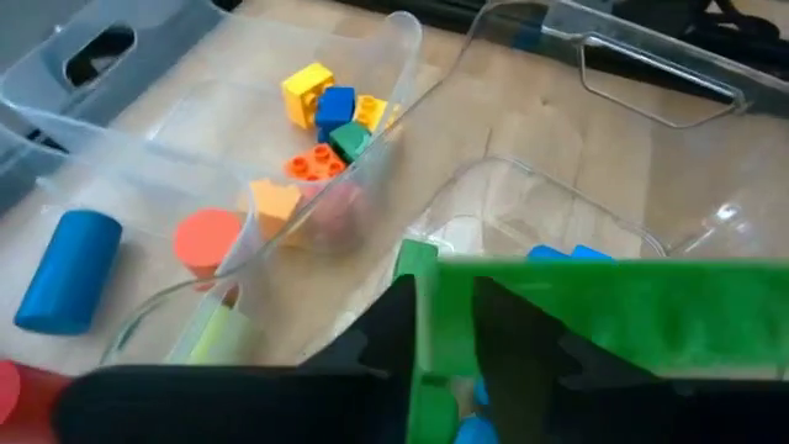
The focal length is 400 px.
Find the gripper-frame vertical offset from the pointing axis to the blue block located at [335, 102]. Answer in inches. up: 1.7
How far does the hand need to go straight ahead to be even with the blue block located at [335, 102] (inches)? 6.9
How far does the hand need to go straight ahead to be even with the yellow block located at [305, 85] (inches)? 7.5
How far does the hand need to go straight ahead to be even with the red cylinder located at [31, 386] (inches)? 0.8
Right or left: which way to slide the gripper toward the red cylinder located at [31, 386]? left
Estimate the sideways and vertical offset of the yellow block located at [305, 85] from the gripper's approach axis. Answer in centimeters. left: 7.4; up: 5.3
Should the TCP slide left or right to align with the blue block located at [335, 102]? left
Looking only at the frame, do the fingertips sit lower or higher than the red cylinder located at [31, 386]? higher
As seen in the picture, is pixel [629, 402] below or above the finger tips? below
